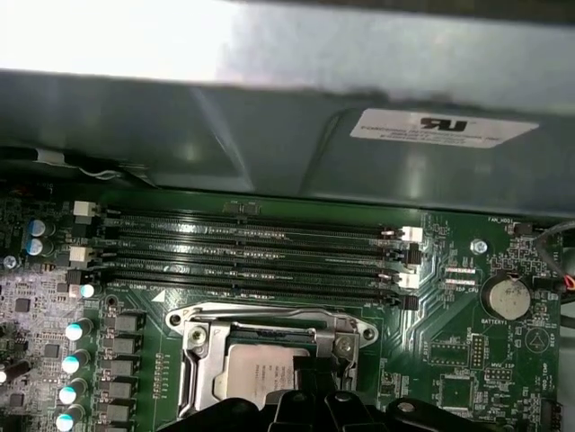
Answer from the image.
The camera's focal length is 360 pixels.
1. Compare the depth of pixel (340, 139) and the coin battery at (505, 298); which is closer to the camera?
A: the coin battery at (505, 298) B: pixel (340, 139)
B
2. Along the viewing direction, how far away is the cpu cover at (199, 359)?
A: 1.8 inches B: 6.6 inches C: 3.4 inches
B
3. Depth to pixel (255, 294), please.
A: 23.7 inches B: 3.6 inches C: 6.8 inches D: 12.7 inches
C
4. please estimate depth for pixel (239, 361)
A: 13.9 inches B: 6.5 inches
B
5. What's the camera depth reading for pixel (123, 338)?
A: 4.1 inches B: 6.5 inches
B
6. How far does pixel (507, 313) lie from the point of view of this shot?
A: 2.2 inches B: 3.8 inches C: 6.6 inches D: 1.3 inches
C
